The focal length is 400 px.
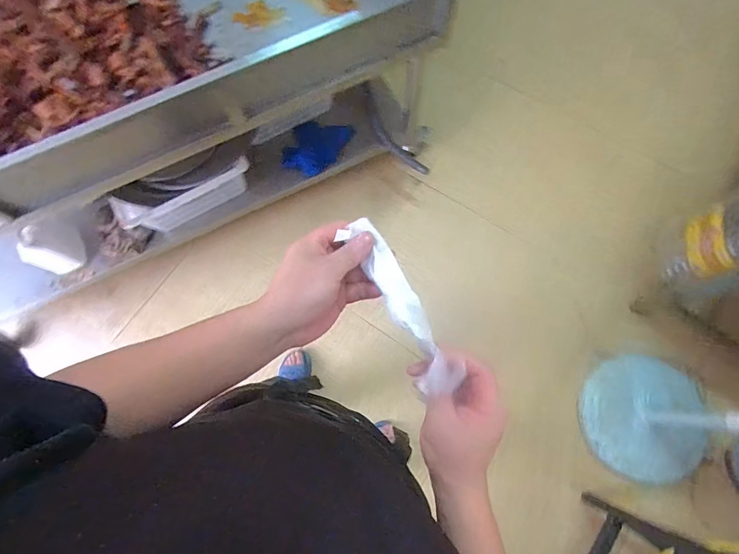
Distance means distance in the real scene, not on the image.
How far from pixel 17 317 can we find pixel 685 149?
2.297m

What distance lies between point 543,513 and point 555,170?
1263 millimetres

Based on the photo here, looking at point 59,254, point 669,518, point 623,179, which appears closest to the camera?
point 59,254

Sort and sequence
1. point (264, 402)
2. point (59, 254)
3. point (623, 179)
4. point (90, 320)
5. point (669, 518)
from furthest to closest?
point (623, 179)
point (90, 320)
point (669, 518)
point (59, 254)
point (264, 402)

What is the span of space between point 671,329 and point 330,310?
1.413 meters

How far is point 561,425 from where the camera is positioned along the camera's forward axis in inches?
49.91

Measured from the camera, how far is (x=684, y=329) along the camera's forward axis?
51.04 inches

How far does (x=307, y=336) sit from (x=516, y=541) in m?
1.204

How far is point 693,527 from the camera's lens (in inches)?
45.67

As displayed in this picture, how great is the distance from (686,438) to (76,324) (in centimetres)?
194.5

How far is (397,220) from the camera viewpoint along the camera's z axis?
4.744 feet

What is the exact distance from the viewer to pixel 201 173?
3.630ft

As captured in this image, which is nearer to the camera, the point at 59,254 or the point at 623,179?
the point at 59,254

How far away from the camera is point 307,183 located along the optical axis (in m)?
1.327

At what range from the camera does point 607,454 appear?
3.925 ft

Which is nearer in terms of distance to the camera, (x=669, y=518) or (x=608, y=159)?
(x=669, y=518)

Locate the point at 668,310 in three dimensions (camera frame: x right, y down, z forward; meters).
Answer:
(0.984, 0.111, 1.317)

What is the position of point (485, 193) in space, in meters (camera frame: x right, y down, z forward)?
(0.502, -0.361, 1.730)

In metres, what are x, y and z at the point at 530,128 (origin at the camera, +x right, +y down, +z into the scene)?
(0.676, -0.625, 1.682)

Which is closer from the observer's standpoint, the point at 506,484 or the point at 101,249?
the point at 101,249

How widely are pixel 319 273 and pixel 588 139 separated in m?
1.672

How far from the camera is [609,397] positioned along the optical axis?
1236 mm

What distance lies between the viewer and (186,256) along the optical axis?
1.319m
